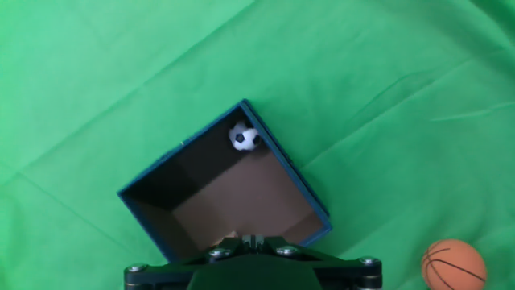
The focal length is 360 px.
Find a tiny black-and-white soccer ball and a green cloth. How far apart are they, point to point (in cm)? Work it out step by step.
Tiny black-and-white soccer ball: pixel (244, 136), depth ~ 36.8 cm
Green cloth: pixel (374, 79), depth ~ 39.5 cm
Offset in the image plane ~ 15.4 cm
Depth offset = 39.5 - 36.8 = 2.7 cm
Distance = sqrt(offset in the image plane**2 + depth offset**2) = sqrt(15.4**2 + 2.7**2) = 15.6 cm
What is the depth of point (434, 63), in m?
0.390
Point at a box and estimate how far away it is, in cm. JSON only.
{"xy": [215, 190], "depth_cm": 41.1}
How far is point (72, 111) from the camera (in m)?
0.416
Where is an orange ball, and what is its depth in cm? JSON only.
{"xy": [453, 263], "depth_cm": 36.2}
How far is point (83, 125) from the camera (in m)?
0.417
